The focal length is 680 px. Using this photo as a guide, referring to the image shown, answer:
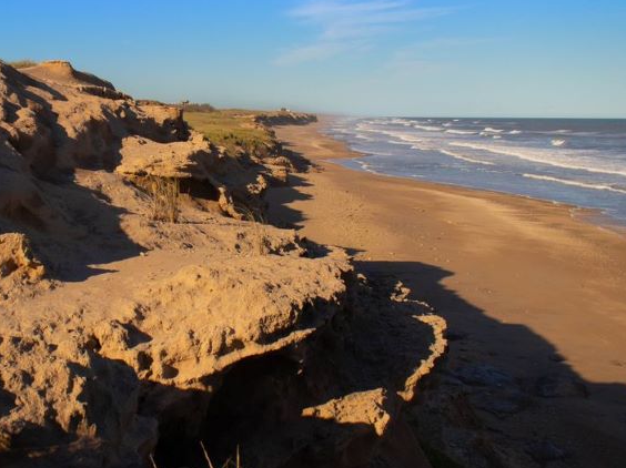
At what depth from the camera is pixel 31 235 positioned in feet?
18.6

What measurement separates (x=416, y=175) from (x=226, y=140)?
9.10 meters

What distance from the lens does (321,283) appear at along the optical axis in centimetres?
490

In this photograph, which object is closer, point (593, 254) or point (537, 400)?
point (537, 400)

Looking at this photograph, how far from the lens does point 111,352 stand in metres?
4.16

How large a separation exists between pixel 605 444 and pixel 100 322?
5769mm

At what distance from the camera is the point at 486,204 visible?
2252 cm

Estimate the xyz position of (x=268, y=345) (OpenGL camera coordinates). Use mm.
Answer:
(-278, -691, -4234)

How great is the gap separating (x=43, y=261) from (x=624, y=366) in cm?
790

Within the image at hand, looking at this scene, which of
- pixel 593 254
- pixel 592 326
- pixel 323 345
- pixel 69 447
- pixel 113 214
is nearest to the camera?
pixel 69 447

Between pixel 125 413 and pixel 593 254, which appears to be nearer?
pixel 125 413

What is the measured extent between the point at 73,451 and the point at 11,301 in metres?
1.74

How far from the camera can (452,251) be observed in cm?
1547

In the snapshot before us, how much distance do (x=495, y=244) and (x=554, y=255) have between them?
1411 millimetres

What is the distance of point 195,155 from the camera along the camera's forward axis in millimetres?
9156

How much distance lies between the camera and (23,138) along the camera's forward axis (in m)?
7.56

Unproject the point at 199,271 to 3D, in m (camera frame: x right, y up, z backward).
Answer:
(-0.77, -0.25, -4.65)

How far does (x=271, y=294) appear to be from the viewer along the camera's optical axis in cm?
443

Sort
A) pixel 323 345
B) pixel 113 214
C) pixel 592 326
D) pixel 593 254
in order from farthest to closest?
pixel 593 254, pixel 592 326, pixel 113 214, pixel 323 345

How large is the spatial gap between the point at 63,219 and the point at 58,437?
336 cm

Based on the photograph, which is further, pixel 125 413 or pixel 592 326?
pixel 592 326

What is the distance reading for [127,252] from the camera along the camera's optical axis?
241 inches

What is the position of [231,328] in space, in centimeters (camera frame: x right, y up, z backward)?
(-50, -58, -420)
